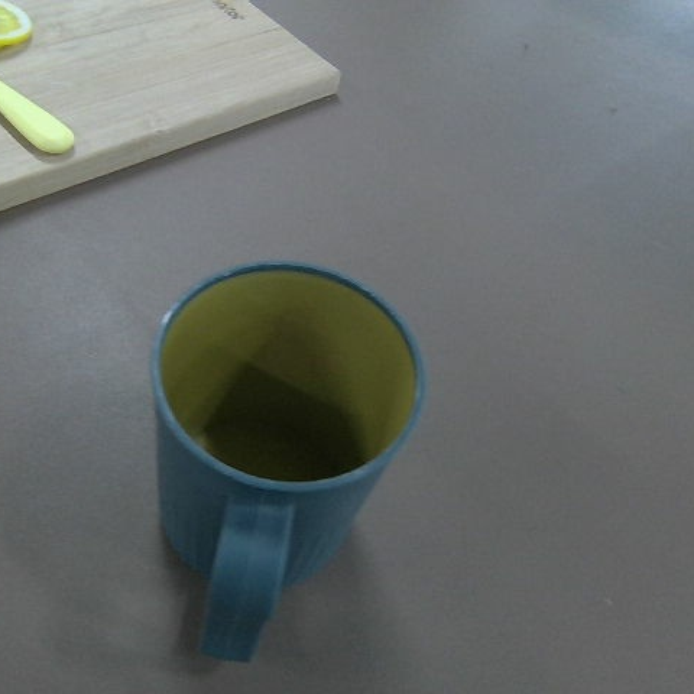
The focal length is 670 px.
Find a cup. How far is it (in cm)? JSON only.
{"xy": [286, 369], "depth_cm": 26.2}
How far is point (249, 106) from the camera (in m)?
0.421
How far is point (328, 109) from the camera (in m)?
0.456
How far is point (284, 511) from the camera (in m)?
0.180
